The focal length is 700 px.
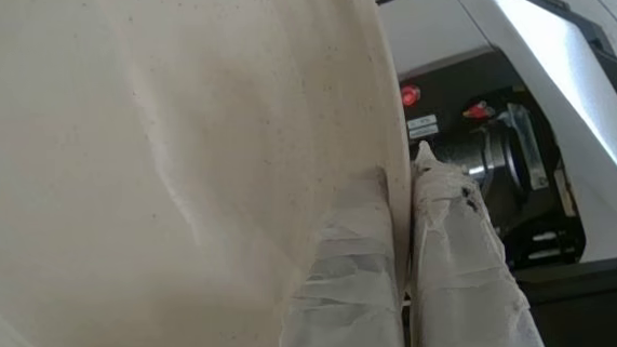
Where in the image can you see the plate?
[59, 156]

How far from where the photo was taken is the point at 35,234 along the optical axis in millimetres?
217

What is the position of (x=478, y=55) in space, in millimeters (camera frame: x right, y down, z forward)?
(208, -143, 844)

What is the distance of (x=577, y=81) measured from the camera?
2.662 ft

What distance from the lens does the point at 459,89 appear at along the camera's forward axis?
87.8 centimetres

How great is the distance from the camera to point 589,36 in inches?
31.94

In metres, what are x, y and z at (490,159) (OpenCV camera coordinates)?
(0.249, -0.019, 0.937)

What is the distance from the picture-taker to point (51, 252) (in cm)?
21.7

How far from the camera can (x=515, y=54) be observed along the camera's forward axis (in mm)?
823

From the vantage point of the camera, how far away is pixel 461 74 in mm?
864

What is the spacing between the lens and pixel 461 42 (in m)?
0.85
